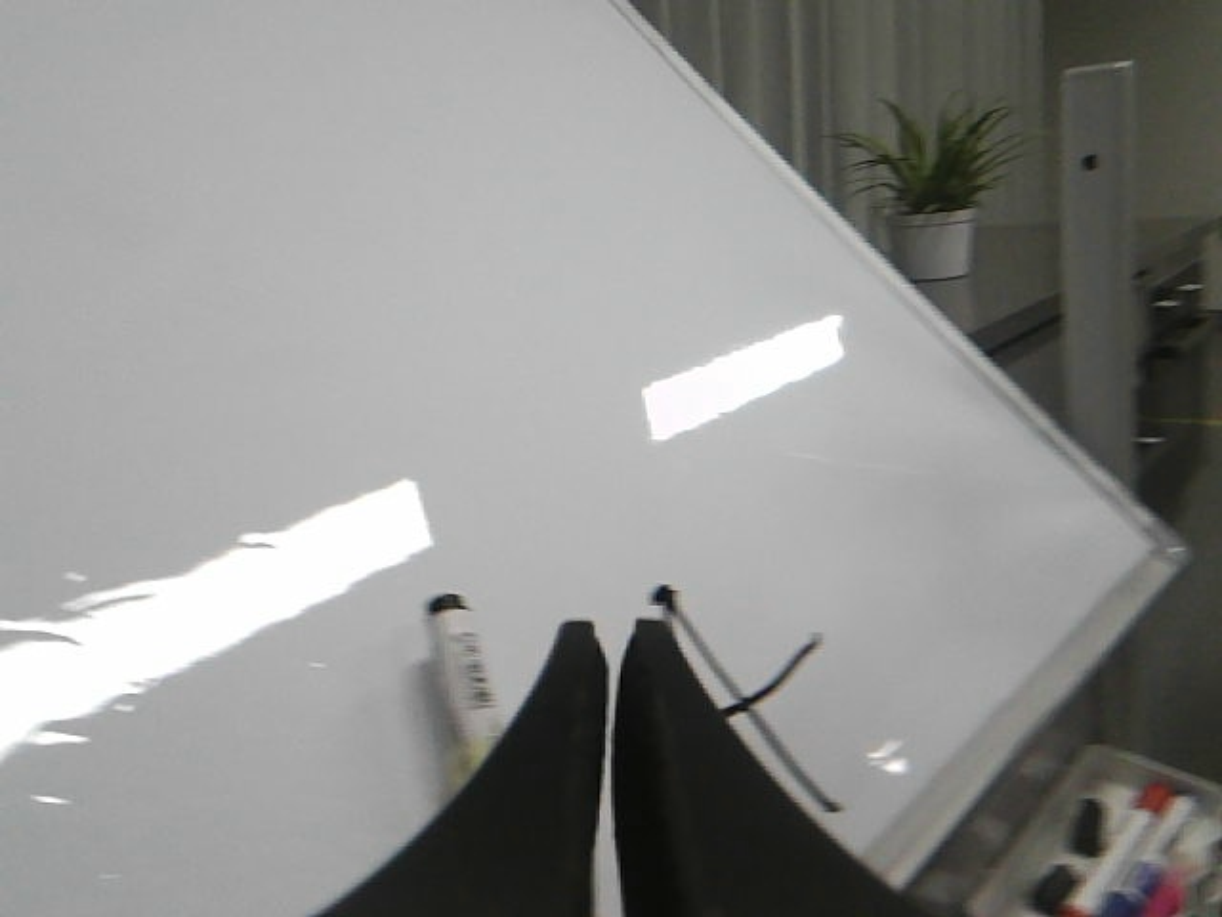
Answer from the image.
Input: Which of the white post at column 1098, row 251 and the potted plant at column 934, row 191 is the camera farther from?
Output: potted plant
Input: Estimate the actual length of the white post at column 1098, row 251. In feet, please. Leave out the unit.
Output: 0.8
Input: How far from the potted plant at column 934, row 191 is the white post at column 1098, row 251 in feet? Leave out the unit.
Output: 4.6
